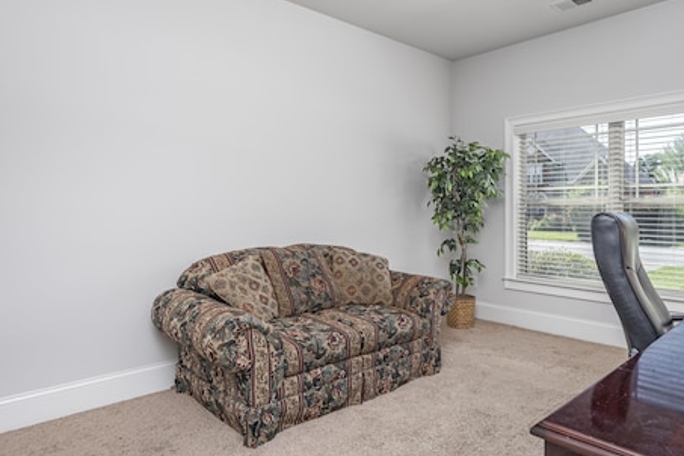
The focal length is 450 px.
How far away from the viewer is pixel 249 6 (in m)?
3.38

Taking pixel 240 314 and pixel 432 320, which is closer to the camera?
pixel 240 314

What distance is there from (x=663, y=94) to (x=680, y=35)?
0.44 metres

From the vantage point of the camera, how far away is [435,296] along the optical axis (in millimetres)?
3092

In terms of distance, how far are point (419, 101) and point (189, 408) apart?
3.34 meters

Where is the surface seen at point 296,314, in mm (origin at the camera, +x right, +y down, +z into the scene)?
(-280, 566, 3063)

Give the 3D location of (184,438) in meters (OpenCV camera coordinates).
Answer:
(-0.77, 1.05, 2.43)

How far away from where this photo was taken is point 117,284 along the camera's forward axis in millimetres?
2938

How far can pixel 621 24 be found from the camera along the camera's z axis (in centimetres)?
344

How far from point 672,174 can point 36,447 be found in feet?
14.5

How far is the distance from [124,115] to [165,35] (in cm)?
60

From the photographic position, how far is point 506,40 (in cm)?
412

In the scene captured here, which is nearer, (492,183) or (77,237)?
(77,237)

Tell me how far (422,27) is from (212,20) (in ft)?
5.93

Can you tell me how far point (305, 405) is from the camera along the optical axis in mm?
2486

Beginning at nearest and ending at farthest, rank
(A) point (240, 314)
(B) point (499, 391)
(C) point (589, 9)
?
(A) point (240, 314) < (B) point (499, 391) < (C) point (589, 9)

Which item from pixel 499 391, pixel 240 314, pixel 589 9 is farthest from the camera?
pixel 589 9

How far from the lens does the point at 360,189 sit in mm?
4081

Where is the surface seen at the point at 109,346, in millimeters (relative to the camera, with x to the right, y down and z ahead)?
(-1364, 700, 2926)

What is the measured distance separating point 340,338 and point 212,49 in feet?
7.09

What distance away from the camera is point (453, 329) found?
13.9ft

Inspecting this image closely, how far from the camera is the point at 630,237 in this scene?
1.82 metres

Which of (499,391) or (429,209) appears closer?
(499,391)
